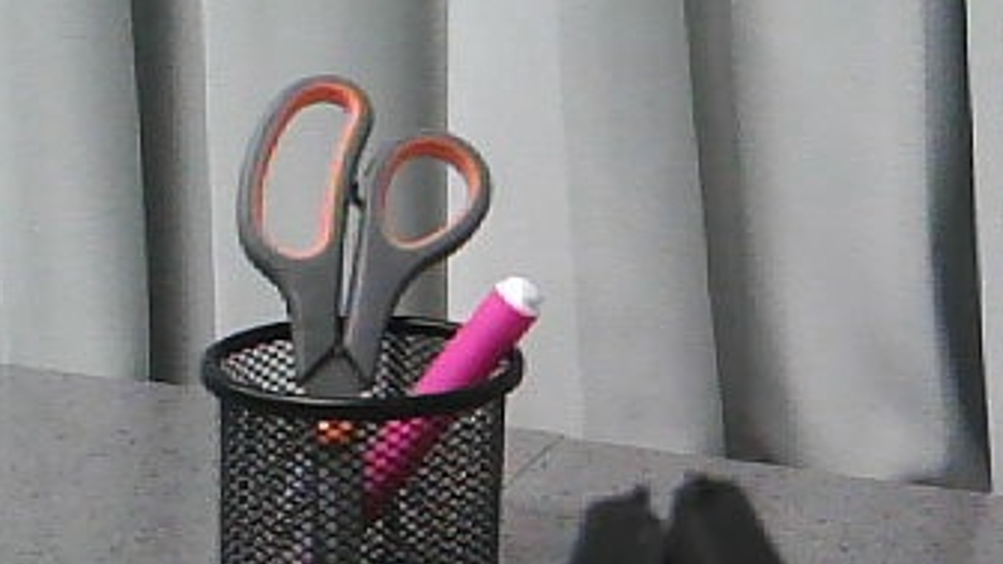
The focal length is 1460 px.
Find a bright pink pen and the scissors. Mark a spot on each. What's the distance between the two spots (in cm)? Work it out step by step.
Bright pink pen: pixel (511, 308), depth ≈ 42.2 cm
Scissors: pixel (338, 353), depth ≈ 44.4 cm
Difference in the image plane ≈ 5.7 cm
Depth difference = 44.4 - 42.2 = 2.2 cm
Straight-line distance = sqrt(difference in the image plane^2 + depth difference^2) = sqrt(5.7^2 + 2.2^2) = 6.1 cm
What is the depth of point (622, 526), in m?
0.104
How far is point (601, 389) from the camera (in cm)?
64.7
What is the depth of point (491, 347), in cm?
42.6
